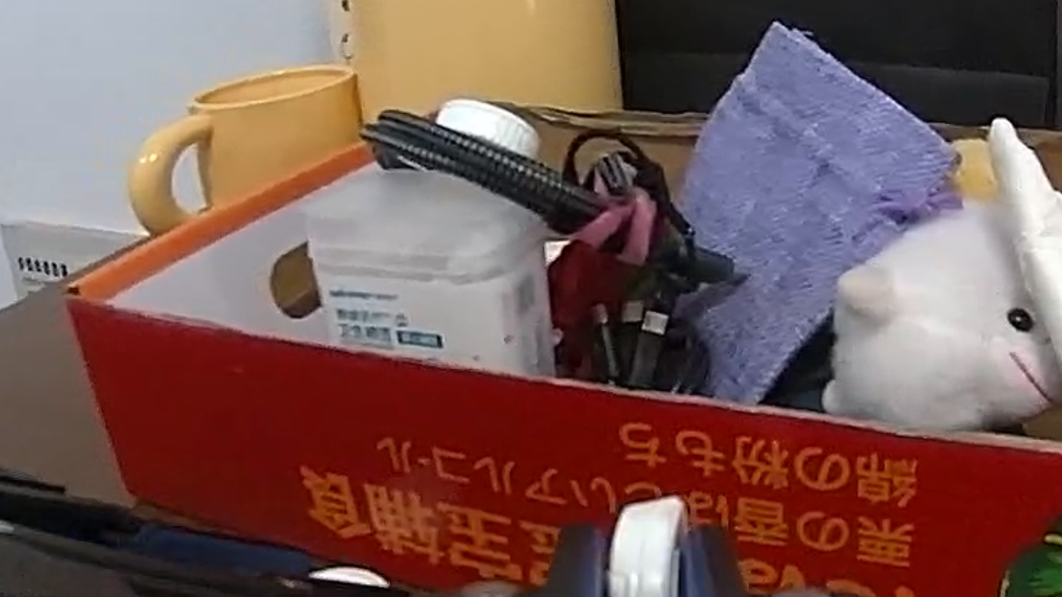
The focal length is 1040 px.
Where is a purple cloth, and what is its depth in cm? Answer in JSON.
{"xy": [812, 170], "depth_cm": 29.5}
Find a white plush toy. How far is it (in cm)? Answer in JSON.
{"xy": [997, 313], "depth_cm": 23.3}
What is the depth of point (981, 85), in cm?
51.9
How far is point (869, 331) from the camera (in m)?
0.238
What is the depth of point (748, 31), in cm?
57.1
